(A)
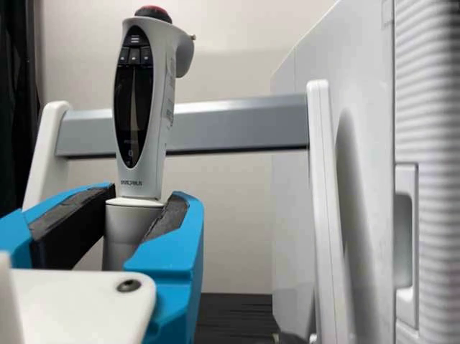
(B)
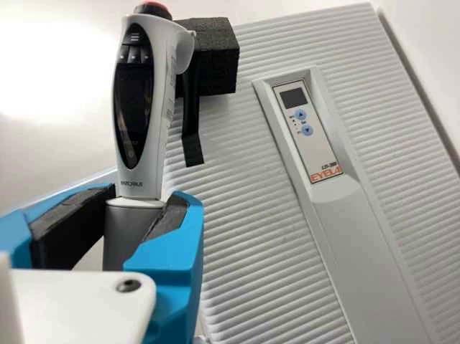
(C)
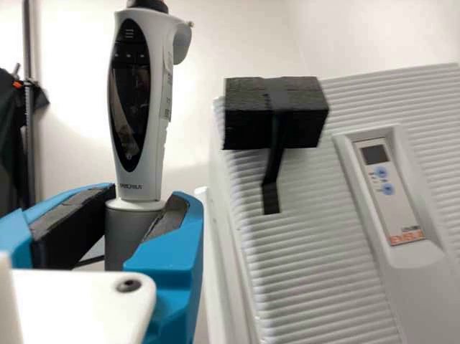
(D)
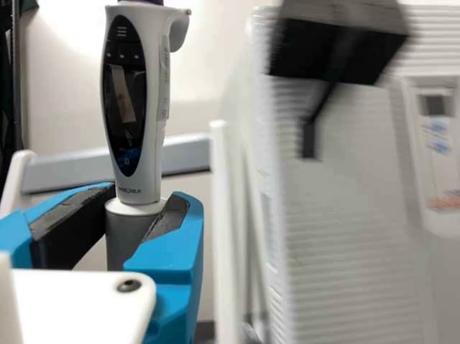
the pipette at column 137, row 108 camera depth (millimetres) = 117
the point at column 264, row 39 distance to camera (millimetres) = 299
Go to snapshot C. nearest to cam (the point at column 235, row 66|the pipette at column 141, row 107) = pipette at column 141, row 107
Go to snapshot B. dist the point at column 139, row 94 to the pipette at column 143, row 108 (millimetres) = 5
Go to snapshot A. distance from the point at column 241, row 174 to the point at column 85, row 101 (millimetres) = 561
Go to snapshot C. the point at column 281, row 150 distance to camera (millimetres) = 312
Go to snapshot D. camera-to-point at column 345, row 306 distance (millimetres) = 269
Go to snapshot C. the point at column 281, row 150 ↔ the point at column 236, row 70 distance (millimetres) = 1024
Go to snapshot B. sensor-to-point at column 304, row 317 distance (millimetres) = 299
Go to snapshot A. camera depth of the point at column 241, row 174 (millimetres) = 958
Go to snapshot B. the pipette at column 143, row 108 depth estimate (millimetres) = 123
